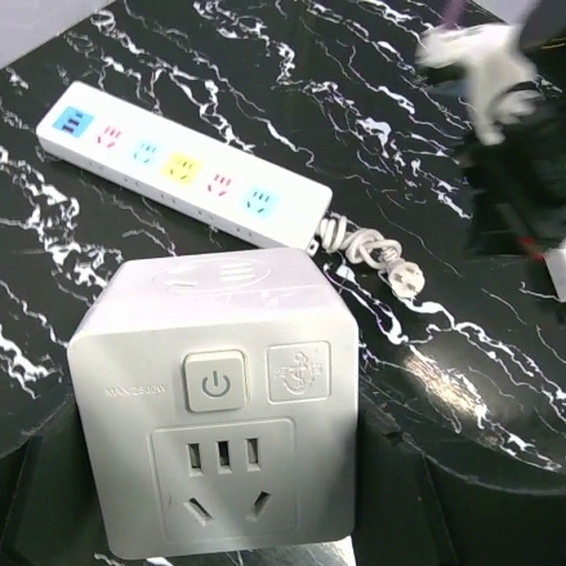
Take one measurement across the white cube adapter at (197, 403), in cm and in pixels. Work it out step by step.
True size ≈ 5.7 cm
Edges: (80, 414), (356, 390)
Apparent size = √((356 - 80)² + (414 - 390)²) = 277 px
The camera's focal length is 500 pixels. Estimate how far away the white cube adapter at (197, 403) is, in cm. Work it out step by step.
Depth = focal length × true size / apparent size = 500 × 5.7 / 277 = 10.3 cm
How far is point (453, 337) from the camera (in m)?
0.474
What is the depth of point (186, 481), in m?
0.108
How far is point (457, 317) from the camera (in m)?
0.481
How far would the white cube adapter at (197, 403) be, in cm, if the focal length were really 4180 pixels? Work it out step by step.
Depth = focal length × true size / apparent size = 4180 × 5.7 / 277 = 86.0 cm
